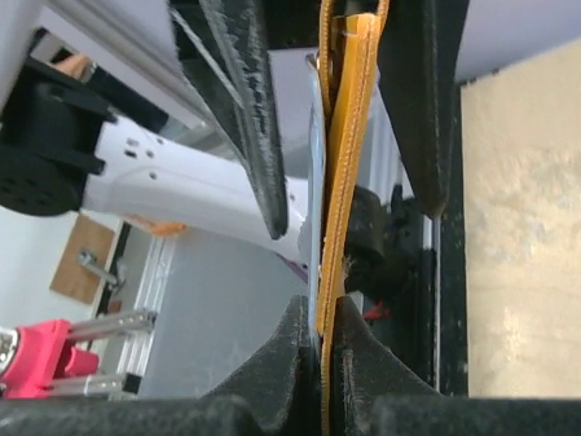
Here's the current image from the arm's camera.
Q: I'd like the distance from the camera to the spot at x=409, y=100. (in mm) Return JSON.
A: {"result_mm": 154}
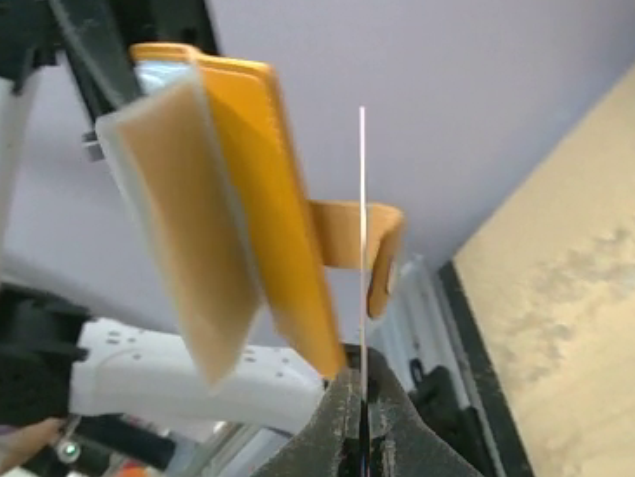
Q: I'd like the distance from the camera to the spot at x=469, y=134. (in mm) Return JSON.
A: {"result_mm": 768}
